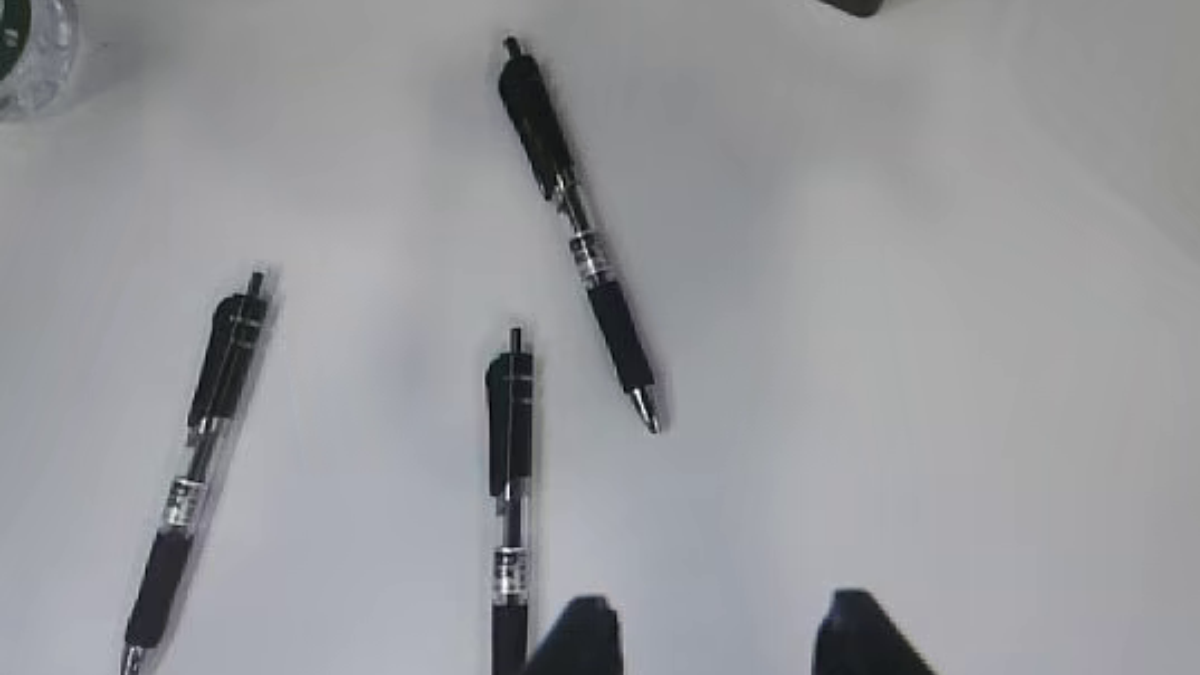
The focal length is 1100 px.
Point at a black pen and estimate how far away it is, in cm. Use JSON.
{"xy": [524, 90], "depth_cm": 38.2}
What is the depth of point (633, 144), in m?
0.387
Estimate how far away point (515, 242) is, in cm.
38.6
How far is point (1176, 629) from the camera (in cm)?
36.3
